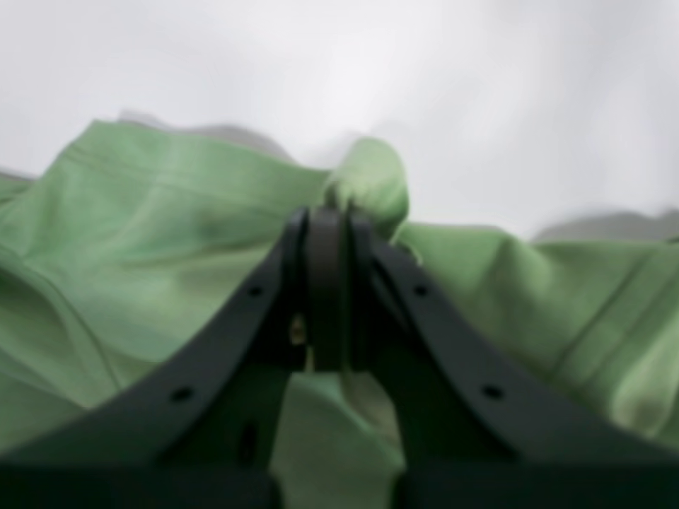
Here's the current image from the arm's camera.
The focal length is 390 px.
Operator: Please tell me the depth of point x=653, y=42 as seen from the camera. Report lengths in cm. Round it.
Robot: Depth: 12 cm.
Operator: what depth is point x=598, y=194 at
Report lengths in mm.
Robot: 125 mm or so.
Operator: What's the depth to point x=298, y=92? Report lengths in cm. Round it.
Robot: It's roughly 15 cm from the lens.
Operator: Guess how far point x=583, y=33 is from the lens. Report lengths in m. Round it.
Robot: It's about 0.12 m away.
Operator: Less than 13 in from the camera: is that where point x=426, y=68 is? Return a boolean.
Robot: True
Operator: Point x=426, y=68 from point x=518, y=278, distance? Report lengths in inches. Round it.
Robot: My estimate is 3 in.
